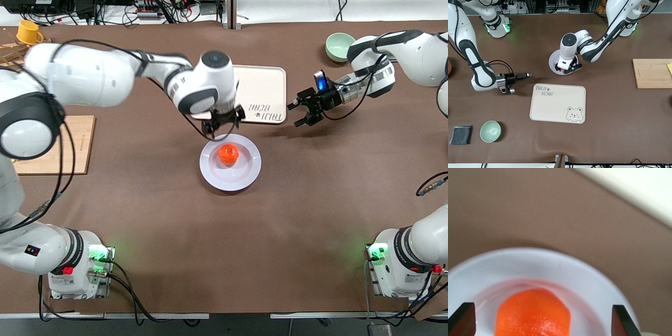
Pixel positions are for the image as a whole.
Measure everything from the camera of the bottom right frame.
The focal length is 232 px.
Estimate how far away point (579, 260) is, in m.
0.239
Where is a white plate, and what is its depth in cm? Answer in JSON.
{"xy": [563, 268], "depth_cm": 21.7}
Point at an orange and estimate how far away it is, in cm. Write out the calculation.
Position in the image: (532, 329)
Edge pixels: (495, 329), (570, 329)
Apparent span = 570 - 495 = 75 px
Physical span ≈ 6.7 cm
Distance from the camera = focal length * physical span / apparent span = 232 * 6.7 / 75 = 20.7 cm
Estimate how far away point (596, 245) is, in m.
0.235
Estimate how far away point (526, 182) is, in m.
0.222
